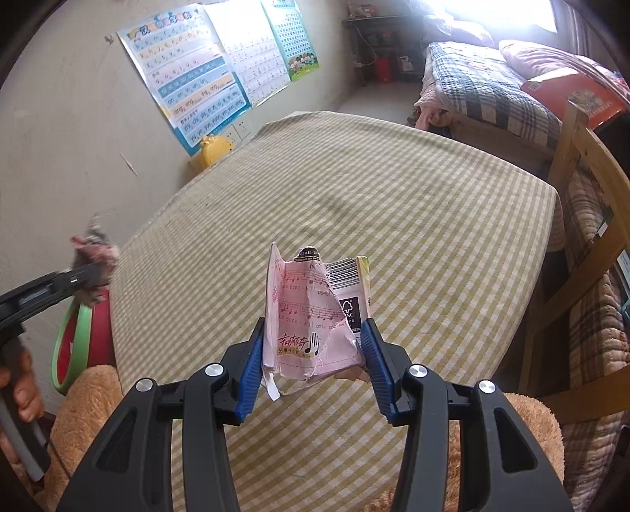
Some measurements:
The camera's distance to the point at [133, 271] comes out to 31 centimetres.
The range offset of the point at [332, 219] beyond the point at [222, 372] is 17 centimetres.
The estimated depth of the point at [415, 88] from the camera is 157 centimetres.
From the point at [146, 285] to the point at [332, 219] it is 27 centimetres.
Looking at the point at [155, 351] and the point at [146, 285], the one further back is the point at [146, 285].
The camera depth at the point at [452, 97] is 29 centimetres.
